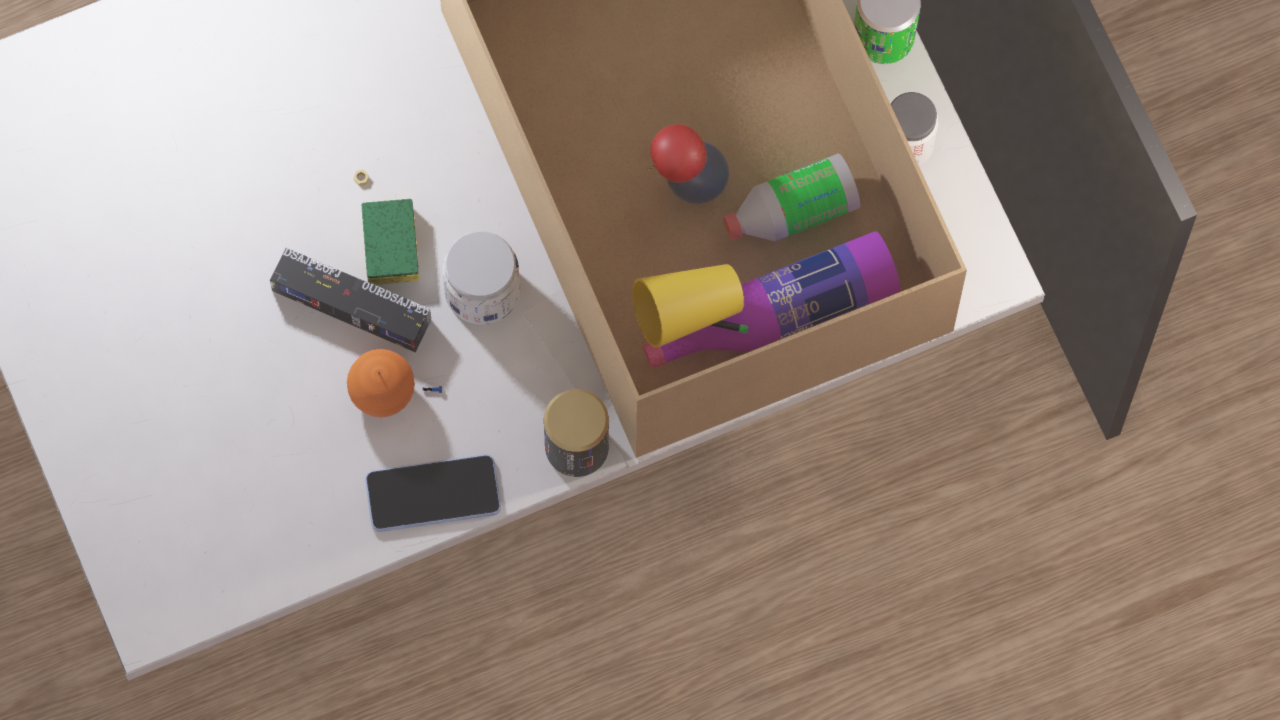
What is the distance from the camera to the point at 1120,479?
20.522 ft

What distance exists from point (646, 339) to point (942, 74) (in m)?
1.096

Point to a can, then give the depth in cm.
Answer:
(576, 432), 535.7 cm

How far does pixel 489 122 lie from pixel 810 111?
378mm

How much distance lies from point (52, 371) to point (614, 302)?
656 mm

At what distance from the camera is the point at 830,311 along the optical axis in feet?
17.910

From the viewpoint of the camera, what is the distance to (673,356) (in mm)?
5451

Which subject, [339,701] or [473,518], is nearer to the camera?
[473,518]

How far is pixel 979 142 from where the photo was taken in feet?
20.660

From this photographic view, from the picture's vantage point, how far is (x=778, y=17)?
562.8cm

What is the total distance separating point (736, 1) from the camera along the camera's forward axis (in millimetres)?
5634

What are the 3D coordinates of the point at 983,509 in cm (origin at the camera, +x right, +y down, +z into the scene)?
(45.2, 19.7, 624.1)

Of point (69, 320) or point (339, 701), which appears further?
point (339, 701)

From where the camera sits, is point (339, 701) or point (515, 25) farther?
point (339, 701)

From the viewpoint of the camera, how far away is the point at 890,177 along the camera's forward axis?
5500 mm

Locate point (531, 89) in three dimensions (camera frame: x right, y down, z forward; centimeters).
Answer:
(-12.8, -31.9, 559.8)

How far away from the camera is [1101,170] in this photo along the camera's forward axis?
5716 mm

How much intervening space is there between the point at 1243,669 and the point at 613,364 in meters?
1.241

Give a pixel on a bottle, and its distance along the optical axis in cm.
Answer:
(796, 299), 544.1 cm
